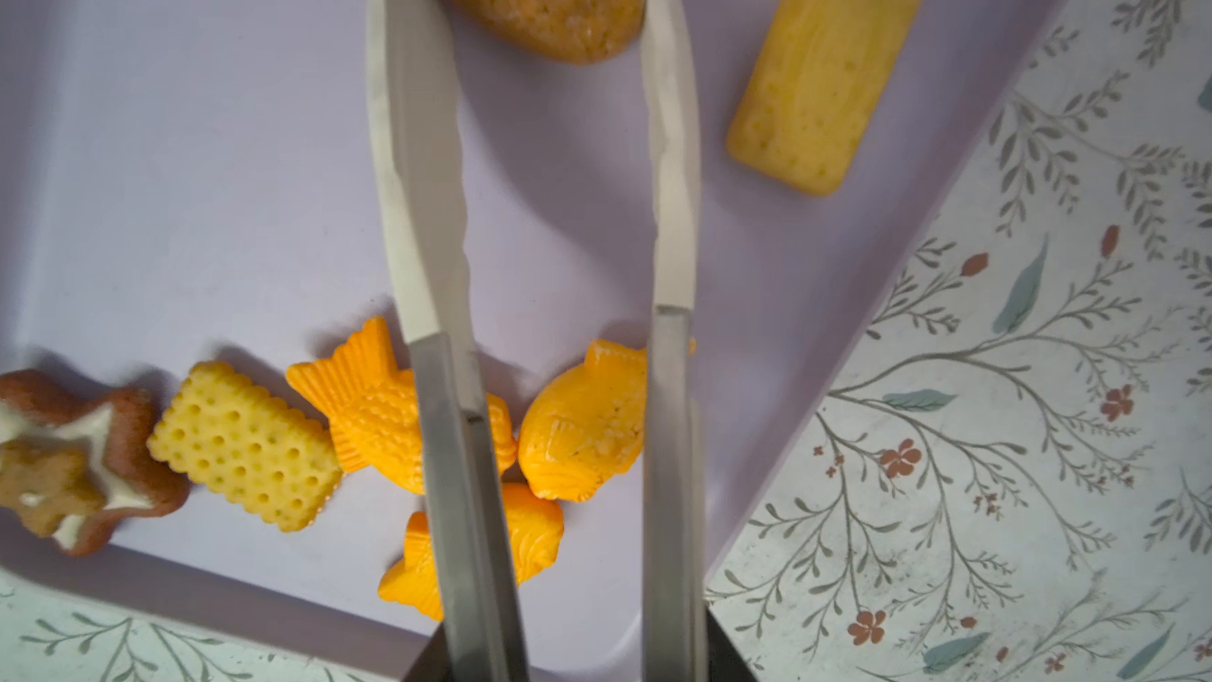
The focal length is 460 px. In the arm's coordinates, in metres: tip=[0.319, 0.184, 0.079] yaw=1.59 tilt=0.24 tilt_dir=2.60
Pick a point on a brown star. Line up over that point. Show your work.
Brown star: pixel (62, 467)
Going straight down, the gripper lands at: (563, 499)
Gap right in the picture ≈ -0.129 m
Gap up in the picture ≈ 0.019 m
Picture right, in the arm's axes = (cos(yaw), sin(yaw)) = (cos(1.59), sin(1.59)) = (-0.019, 1.000)
Picture up, in the arm's axes = (-sin(yaw), cos(yaw)) = (-1.000, -0.019)
Move = gap right * picture right + gap up * picture up = -0.129 * (-0.019, 1.000) + 0.019 * (-1.000, -0.019) = (-0.017, -0.129) m
Target = tip + move = (0.319, 0.184) + (-0.017, -0.129) = (0.302, 0.055) m
Length of the move = sqrt((-0.017)^2 + (-0.129)^2) = 0.130 m
Lined up before the move (within 0.02 m)? 0.130 >= 0.02, so no
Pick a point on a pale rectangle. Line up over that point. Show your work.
Pale rectangle: pixel (823, 76)
Going straight down, the gripper lands at: (563, 499)
Gap right in the picture ≈ 0.070 m
Gap up in the picture ≈ 0.112 m
Picture right, in the arm's axes = (cos(yaw), sin(yaw)) = (cos(1.59), sin(1.59)) = (-0.019, 1.000)
Picture up, in the arm's axes = (-sin(yaw), cos(yaw)) = (-1.000, -0.019)
Move = gap right * picture right + gap up * picture up = 0.070 * (-0.019, 1.000) + 0.112 * (-1.000, -0.019) = (-0.113, 0.068) m
Target = tip + move = (0.319, 0.184) + (-0.113, 0.068) = (0.206, 0.252) m
Length of the move = sqrt((-0.113)^2 + 0.068^2) = 0.132 m
Lined up before the move (within 0.02 m)? 0.132 >= 0.02, so no
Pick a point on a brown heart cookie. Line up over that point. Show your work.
Brown heart cookie: pixel (554, 11)
Going straight down, the gripper lands at: (563, 499)
Gap right in the picture ≈ -0.002 m
Gap up in the picture ≈ 0.121 m
Picture right, in the arm's axes = (cos(yaw), sin(yaw)) = (cos(1.59), sin(1.59)) = (-0.019, 1.000)
Picture up, in the arm's axes = (-sin(yaw), cos(yaw)) = (-1.000, -0.019)
Move = gap right * picture right + gap up * picture up = -0.002 * (-0.019, 1.000) + 0.121 * (-1.000, -0.019) = (-0.121, -0.004) m
Target = tip + move = (0.319, 0.184) + (-0.121, -0.004) = (0.198, 0.180) m
Length of the move = sqrt((-0.121)^2 + (-0.004)^2) = 0.121 m
Lined up before the move (within 0.02 m)? 0.121 >= 0.02, so no
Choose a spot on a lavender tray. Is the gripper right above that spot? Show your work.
Lavender tray: pixel (177, 177)
Going straight down, the gripper lands at: (563, 499)
Gap right in the picture ≈ -0.098 m
Gap up in the picture ≈ 0.087 m
Picture right, in the arm's axes = (cos(yaw), sin(yaw)) = (cos(1.59), sin(1.59)) = (-0.019, 1.000)
Picture up, in the arm's axes = (-sin(yaw), cos(yaw)) = (-1.000, -0.019)
Move = gap right * picture right + gap up * picture up = -0.098 * (-0.019, 1.000) + 0.087 * (-1.000, -0.019) = (-0.085, -0.100) m
Target = tip + move = (0.319, 0.184) + (-0.085, -0.100) = (0.234, 0.084) m
Length of the move = sqrt((-0.085)^2 + (-0.100)^2) = 0.131 m
Lined up (within 0.02 m)? 0.131 >= 0.02, so no
